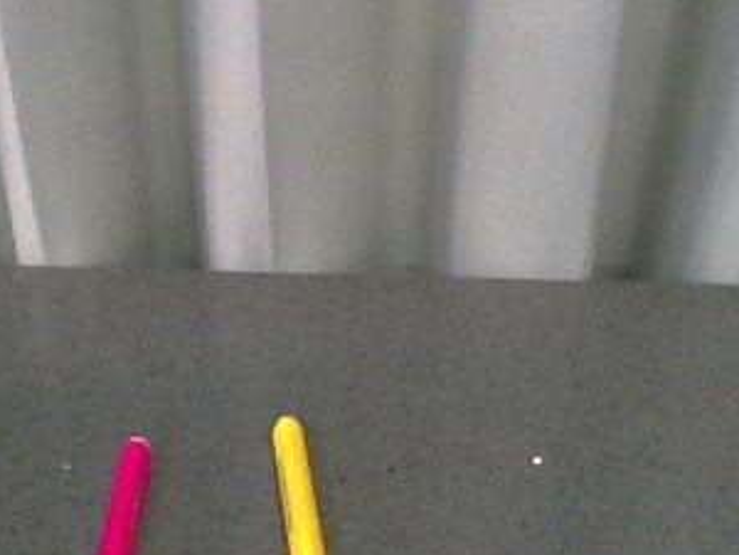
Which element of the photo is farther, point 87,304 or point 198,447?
point 87,304

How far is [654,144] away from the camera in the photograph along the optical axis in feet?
2.155

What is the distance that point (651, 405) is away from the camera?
553 mm

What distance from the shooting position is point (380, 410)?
538mm

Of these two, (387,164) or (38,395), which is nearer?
(38,395)

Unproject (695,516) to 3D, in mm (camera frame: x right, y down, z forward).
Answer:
(151, 111, 484)

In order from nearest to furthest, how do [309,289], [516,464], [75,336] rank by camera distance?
[516,464]
[75,336]
[309,289]

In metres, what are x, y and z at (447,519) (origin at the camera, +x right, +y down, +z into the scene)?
(0.035, 0.113, 0.476)

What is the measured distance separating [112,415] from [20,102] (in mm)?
200

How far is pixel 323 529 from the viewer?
18.34 inches

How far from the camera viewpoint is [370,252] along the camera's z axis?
2.259ft

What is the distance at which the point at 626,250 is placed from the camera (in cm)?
69.9

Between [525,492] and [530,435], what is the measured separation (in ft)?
0.136

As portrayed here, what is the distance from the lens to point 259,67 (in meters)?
0.560

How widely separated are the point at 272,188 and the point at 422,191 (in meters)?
0.118

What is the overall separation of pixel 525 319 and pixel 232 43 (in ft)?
0.799

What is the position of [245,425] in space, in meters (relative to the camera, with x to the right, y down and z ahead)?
(-0.067, 0.078, 0.524)

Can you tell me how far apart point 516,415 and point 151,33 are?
0.319 metres

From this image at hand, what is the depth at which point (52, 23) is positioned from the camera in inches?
22.03

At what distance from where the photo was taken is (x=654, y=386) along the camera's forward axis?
1.863 ft

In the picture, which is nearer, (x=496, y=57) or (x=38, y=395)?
(x=38, y=395)

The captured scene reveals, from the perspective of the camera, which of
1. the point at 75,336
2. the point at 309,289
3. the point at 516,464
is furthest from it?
the point at 309,289

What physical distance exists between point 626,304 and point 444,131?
0.157 meters
